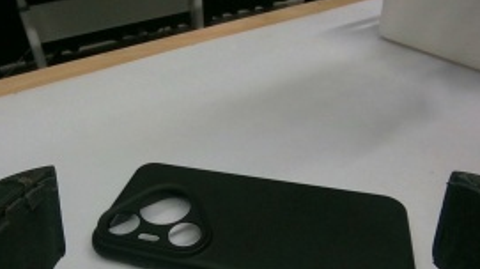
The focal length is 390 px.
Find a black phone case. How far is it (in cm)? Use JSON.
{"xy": [305, 243], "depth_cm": 19.8}
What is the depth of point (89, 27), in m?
1.652
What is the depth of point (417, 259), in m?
0.199
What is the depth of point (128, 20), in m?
1.721
